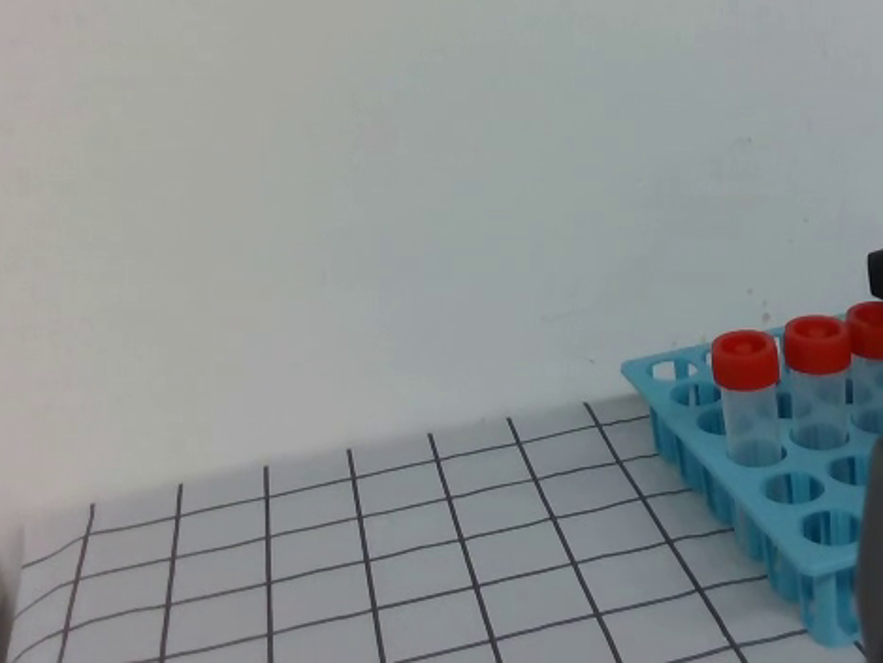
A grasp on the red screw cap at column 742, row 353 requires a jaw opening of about 2.8 centimeters.
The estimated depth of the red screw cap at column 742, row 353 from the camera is 53.1 centimeters.
